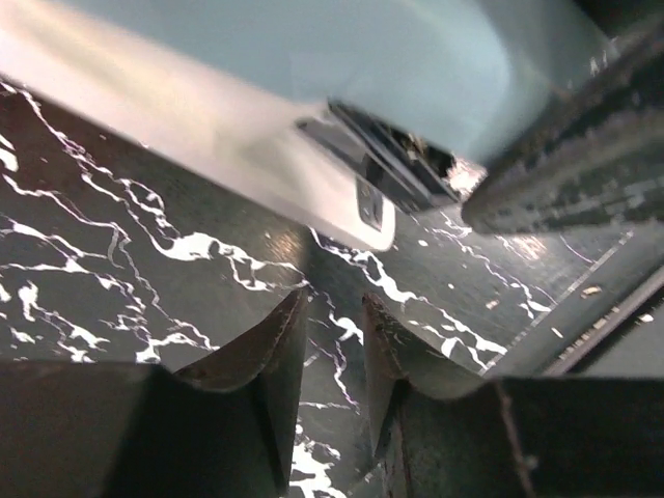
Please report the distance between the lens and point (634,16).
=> 65mm
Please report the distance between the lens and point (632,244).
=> 226mm
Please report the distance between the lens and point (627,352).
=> 236mm
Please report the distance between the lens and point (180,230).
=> 225mm
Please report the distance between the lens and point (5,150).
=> 217mm
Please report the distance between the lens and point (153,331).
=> 237mm
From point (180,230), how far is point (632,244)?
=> 254mm
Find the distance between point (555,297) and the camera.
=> 231mm
